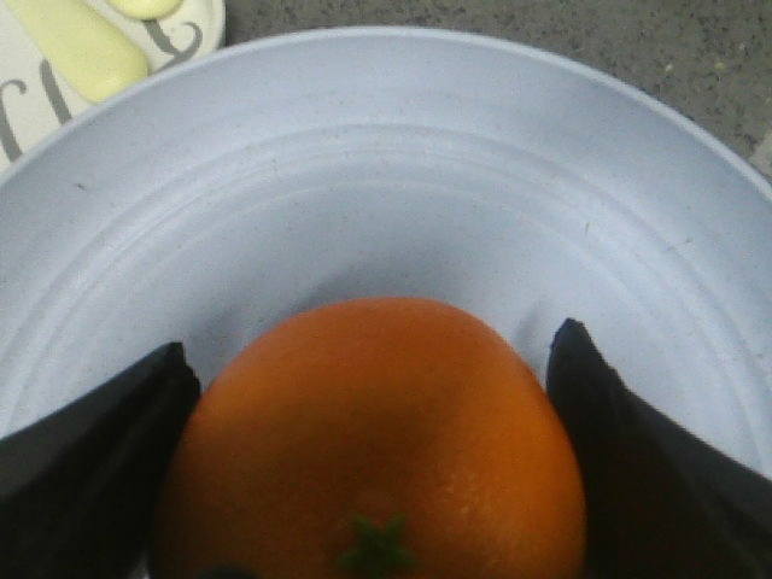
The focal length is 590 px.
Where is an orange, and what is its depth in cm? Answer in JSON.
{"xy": [384, 415], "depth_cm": 8.3}
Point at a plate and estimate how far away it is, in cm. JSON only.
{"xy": [282, 175], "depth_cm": 16.0}
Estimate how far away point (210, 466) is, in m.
0.085
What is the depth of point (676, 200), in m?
0.147
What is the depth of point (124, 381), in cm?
8.9
